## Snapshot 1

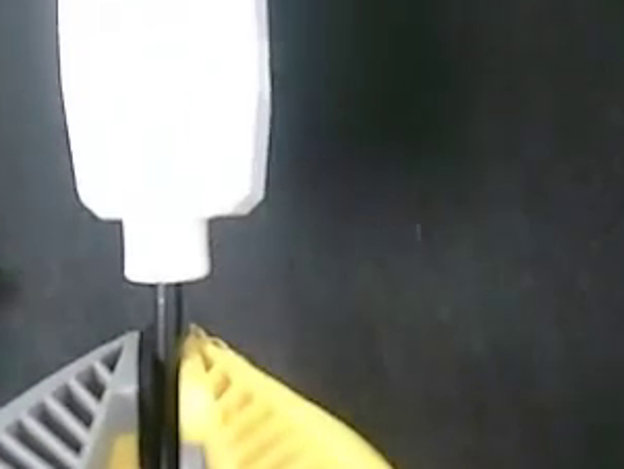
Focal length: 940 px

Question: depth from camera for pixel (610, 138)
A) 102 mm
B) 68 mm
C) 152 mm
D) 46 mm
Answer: C) 152 mm

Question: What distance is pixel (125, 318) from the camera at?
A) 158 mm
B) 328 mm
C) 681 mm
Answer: A) 158 mm

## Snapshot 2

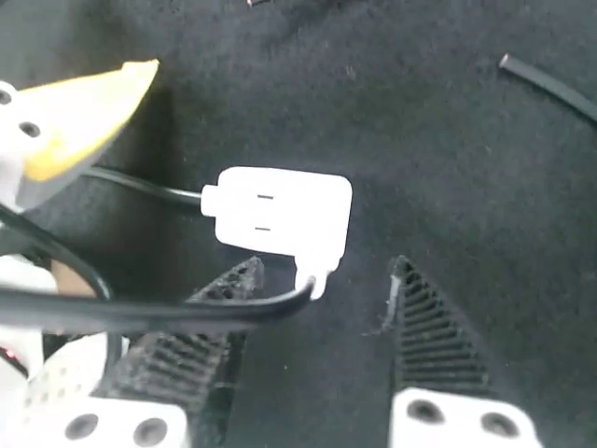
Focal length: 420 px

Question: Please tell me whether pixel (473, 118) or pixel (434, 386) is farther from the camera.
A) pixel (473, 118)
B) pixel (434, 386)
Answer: A) pixel (473, 118)

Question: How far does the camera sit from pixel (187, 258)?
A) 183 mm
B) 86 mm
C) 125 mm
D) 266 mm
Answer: A) 183 mm

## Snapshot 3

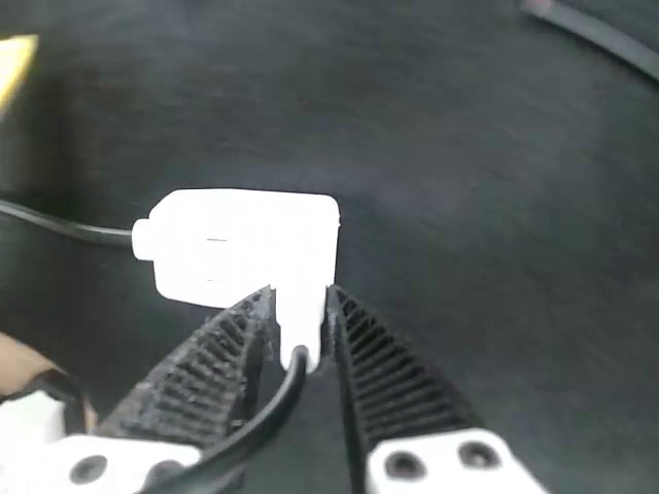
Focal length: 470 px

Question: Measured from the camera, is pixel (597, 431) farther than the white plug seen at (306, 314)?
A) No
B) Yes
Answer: B) Yes

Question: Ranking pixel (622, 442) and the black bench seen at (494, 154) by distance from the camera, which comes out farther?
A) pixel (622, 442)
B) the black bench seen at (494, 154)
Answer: A) pixel (622, 442)

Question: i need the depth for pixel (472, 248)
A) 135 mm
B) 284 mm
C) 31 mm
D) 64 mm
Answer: A) 135 mm

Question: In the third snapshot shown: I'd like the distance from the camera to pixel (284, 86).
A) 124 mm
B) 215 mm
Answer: A) 124 mm

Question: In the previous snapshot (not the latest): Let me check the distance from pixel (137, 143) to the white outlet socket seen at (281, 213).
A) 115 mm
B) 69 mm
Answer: B) 69 mm

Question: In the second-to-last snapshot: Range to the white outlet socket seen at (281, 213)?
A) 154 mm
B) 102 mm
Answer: A) 154 mm

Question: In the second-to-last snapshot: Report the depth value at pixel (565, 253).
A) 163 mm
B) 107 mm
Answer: A) 163 mm

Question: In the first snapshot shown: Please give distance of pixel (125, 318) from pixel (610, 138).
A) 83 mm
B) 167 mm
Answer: A) 83 mm

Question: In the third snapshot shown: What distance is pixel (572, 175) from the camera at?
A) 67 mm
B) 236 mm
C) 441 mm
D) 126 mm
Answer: D) 126 mm

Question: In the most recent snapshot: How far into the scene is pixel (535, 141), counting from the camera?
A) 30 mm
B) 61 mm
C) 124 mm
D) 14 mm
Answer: C) 124 mm

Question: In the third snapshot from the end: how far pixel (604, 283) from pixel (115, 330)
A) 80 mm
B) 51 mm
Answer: A) 80 mm

